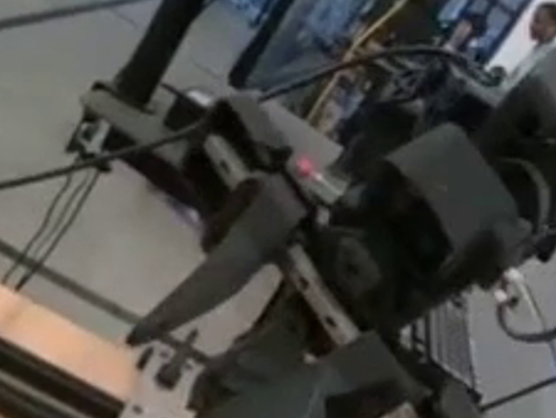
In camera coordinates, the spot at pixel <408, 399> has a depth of 306mm.
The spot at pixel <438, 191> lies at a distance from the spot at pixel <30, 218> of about 2612mm.
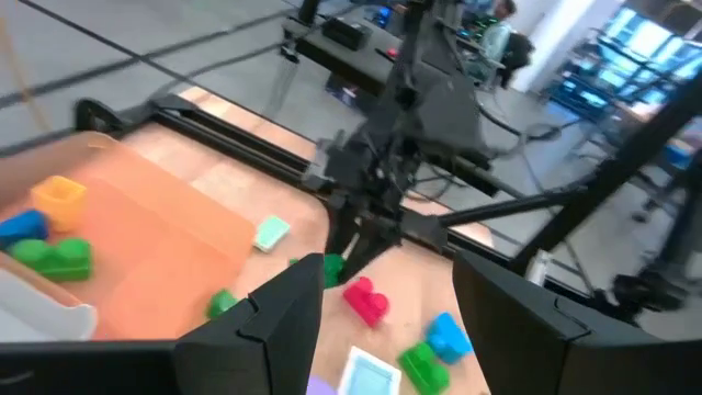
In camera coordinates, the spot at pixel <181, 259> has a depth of 439mm.
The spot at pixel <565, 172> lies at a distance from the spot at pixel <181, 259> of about 4690mm.
